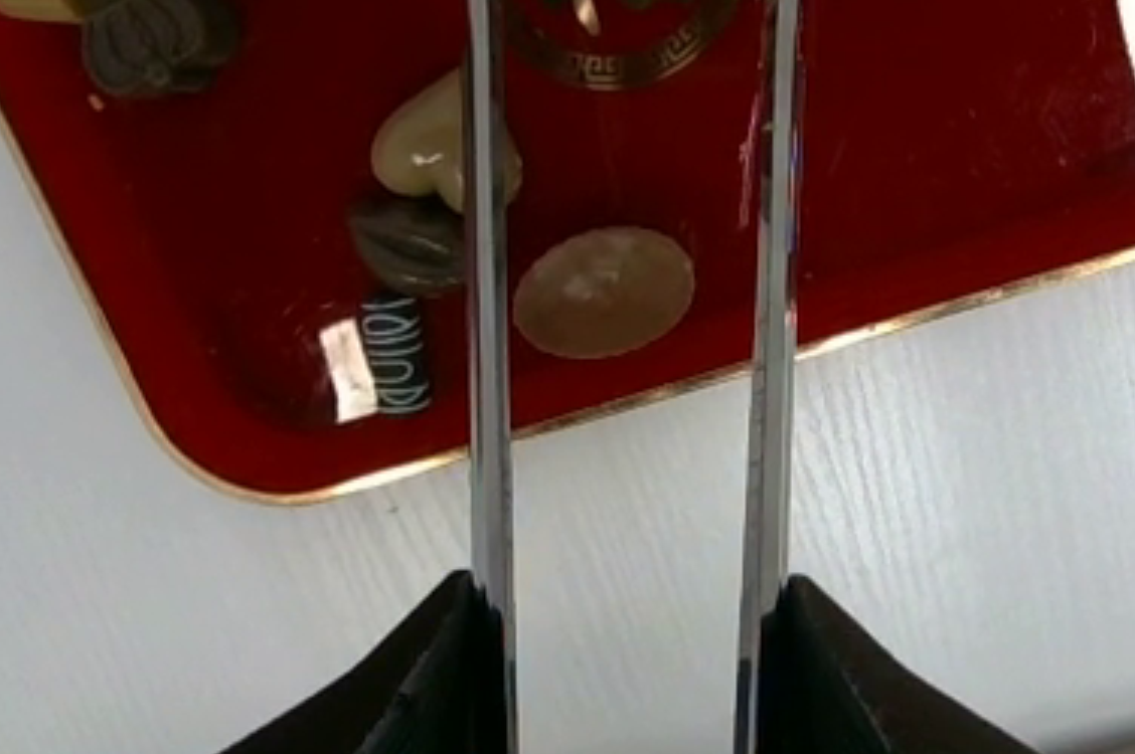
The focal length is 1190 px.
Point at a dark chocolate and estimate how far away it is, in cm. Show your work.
Pixel: (406, 242)
Edges: (354, 247), (463, 247)
Size in the image = 463 - 354 = 109 px
Physical size ≈ 2.2 cm
Depth = focal length × physical size / size in the image = 1190 × 2.2 / 109 = 24.0 cm
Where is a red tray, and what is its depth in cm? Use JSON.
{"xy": [1070, 55], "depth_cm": 22.9}
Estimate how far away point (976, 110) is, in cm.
23.3
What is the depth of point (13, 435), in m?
0.273
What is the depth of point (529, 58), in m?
0.236
